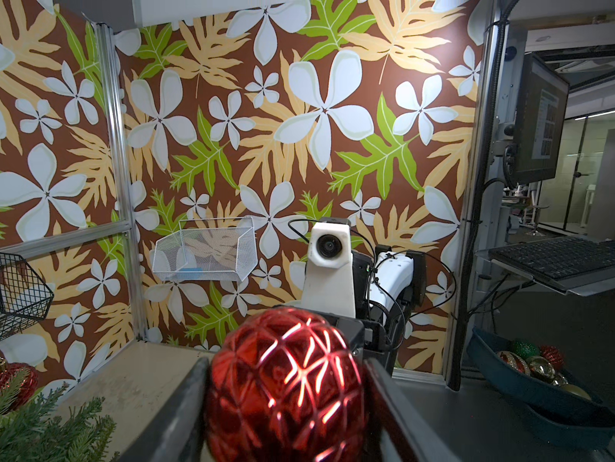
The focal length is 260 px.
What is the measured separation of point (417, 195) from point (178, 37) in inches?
30.43

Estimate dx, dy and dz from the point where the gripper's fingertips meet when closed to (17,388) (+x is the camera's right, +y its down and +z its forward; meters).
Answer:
(-0.339, 0.126, 0.186)

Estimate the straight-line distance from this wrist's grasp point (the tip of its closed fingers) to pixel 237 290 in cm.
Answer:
78.6

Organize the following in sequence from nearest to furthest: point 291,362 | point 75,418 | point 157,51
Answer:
point 291,362 < point 75,418 < point 157,51

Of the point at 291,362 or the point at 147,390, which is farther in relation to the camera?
the point at 147,390

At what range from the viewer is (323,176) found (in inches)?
28.05

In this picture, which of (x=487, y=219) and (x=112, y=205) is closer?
(x=487, y=219)

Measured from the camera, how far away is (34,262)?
573 millimetres

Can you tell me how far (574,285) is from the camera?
507 mm

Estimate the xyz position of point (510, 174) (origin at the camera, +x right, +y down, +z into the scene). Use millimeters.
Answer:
(356, -94, 487)

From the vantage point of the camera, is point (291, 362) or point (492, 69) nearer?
point (291, 362)

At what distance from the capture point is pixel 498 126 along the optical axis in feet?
2.01

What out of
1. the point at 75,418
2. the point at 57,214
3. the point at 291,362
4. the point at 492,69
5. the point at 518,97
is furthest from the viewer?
the point at 57,214

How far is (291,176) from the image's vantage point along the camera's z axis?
0.73 m

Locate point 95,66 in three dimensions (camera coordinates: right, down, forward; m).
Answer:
(-0.624, -0.452, 0.704)

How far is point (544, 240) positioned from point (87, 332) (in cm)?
126.7

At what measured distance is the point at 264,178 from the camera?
73.8cm

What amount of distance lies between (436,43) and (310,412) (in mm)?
767

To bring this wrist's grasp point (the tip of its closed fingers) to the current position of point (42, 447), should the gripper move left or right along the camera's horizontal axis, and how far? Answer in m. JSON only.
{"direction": "left", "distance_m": 0.285}

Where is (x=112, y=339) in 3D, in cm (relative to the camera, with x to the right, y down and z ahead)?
(-65.0, 33.5, 80.9)

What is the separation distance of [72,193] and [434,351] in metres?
1.09

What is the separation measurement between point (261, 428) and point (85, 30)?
103.0 cm

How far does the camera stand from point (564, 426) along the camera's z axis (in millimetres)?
570

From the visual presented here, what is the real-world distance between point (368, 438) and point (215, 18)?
34.61 inches

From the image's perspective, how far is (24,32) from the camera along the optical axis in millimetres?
528

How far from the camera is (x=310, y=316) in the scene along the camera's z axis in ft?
0.29

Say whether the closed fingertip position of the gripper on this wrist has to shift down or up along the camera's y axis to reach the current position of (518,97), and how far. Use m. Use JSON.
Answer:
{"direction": "up", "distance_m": 0.268}
